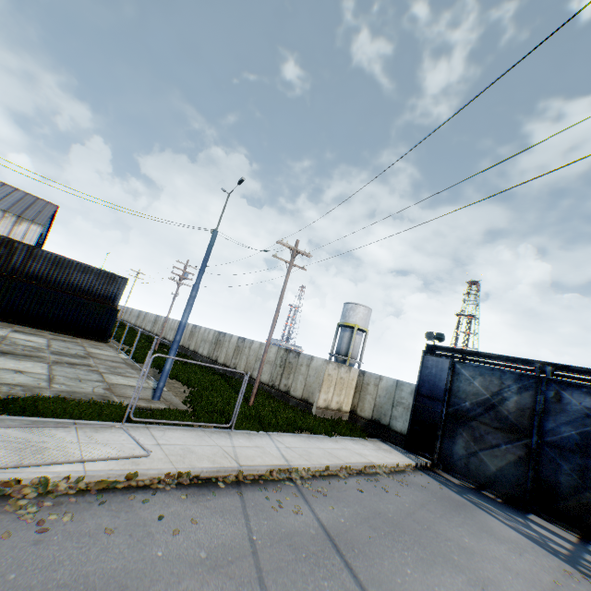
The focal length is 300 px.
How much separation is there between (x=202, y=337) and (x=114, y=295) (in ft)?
30.9

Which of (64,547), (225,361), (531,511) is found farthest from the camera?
(225,361)

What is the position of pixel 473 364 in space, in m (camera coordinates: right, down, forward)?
(9.37, 3.63, 15.58)

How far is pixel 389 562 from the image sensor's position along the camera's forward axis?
606cm

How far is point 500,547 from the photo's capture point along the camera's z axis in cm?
824

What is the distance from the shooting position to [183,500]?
6.19 meters

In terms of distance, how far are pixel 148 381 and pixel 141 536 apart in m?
11.5

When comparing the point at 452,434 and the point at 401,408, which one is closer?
the point at 452,434

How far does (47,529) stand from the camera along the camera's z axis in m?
4.46

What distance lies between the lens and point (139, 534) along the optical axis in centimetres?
489

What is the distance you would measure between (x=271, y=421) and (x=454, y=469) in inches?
373

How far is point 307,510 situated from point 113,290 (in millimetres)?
26961

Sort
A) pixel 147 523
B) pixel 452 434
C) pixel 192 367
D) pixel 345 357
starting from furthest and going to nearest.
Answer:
pixel 345 357, pixel 192 367, pixel 452 434, pixel 147 523

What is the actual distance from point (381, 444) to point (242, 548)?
503 inches

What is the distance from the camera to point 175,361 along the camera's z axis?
24.8 metres

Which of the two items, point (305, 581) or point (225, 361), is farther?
point (225, 361)

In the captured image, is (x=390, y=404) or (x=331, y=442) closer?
(x=331, y=442)

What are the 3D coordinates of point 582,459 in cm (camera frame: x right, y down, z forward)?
(1138, 650, 1173)

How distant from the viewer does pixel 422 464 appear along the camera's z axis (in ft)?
48.3

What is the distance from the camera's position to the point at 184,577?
4301 mm

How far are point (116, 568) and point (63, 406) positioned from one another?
20.7 feet

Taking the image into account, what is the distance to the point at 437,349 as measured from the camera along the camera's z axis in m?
17.4

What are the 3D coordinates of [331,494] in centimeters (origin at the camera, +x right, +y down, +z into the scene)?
(102, 572, 850)
